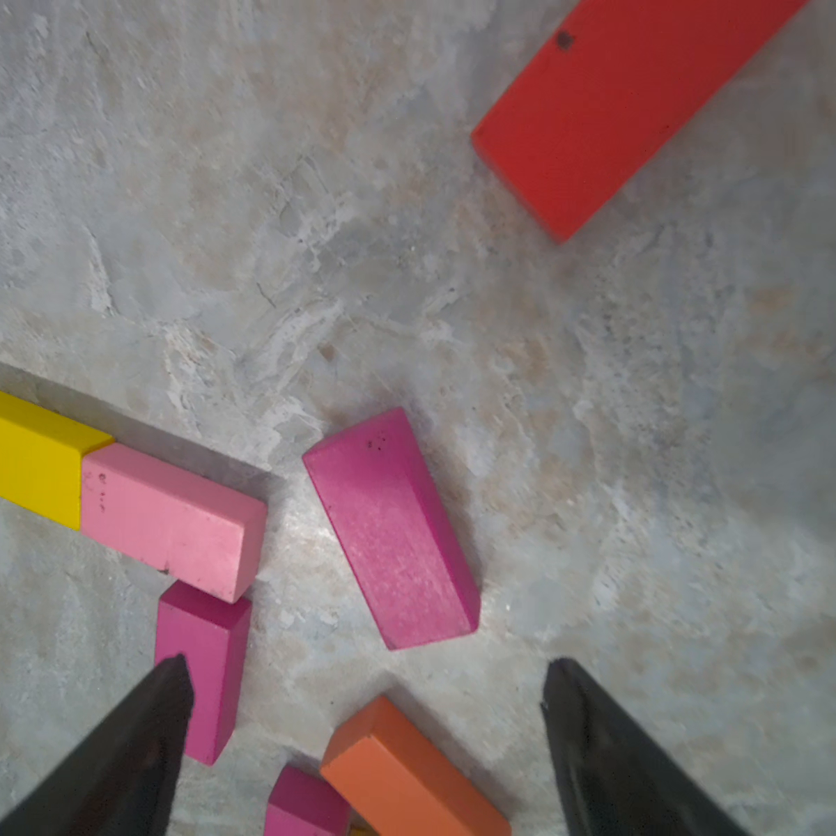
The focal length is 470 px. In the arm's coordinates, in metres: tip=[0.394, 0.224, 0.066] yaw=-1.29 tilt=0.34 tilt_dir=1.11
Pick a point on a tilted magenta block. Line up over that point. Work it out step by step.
Tilted magenta block: at (390, 527)
Where the gripper would land: (413, 580)
Error right in the image ≈ -0.006 m
Error up in the image ≈ 0.014 m
Image right, in the arm's axes = (cos(yaw), sin(yaw)) = (cos(-1.29), sin(-1.29)) = (0.277, -0.961)
Image up, in the arm's axes = (-sin(yaw), cos(yaw)) = (0.961, 0.277)
Move = error right × image right + error up × image up = -0.006 × (0.277, -0.961) + 0.014 × (0.961, 0.277) = (0.012, 0.010) m
Goal = tip + move = (0.394, 0.224) + (0.012, 0.010) = (0.406, 0.234) m
Length of the move = √(0.012² + 0.010²) = 0.016 m
Lined up before the move (within 0.02 m)? 0.016 < 0.02, so yes
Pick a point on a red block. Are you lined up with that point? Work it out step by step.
Red block: at (618, 102)
Where the gripper would land: (413, 580)
Error right in the image ≈ 0.040 m
Error up in the image ≈ 0.107 m
Image right, in the arm's axes = (cos(yaw), sin(yaw)) = (cos(-1.29), sin(-1.29)) = (0.277, -0.961)
Image up, in the arm's axes = (-sin(yaw), cos(yaw)) = (0.961, 0.277)
Move = error right × image right + error up × image up = 0.040 × (0.277, -0.961) + 0.107 × (0.961, 0.277) = (0.114, -0.009) m
Goal = tip + move = (0.394, 0.224) + (0.114, -0.009) = (0.508, 0.215) m
Length of the move = √(0.114² + (-0.009)²) = 0.114 m
Lined up (within 0.02 m)? 0.114 ≥ 0.02, so no
